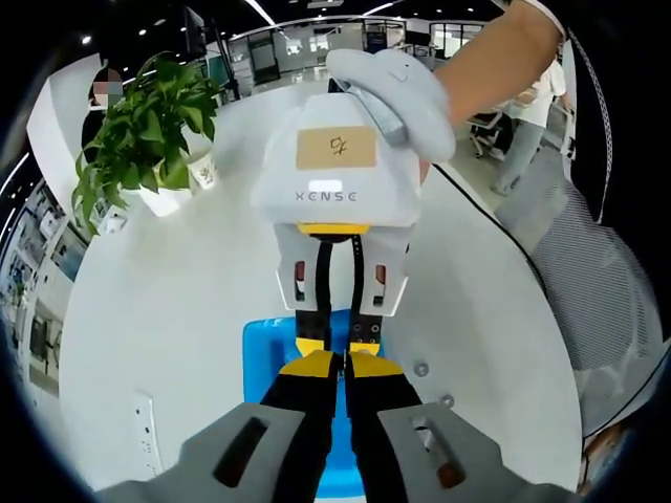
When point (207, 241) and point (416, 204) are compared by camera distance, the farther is point (207, 241).
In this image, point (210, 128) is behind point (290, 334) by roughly 15.5 cm.
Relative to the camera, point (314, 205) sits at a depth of 6.9 cm.
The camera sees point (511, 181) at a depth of 123.7 cm.
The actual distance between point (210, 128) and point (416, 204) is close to 48.9 cm.
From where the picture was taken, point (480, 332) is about 20.4 cm away.
